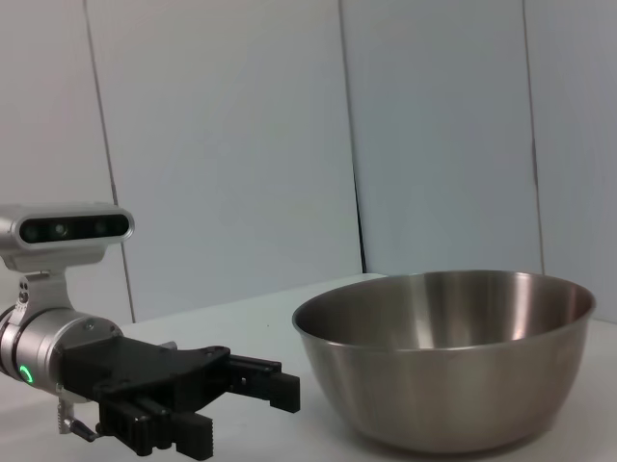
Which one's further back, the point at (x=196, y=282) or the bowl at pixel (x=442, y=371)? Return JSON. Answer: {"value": "point at (x=196, y=282)"}
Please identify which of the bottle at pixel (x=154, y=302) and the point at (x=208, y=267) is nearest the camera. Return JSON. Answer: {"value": null}
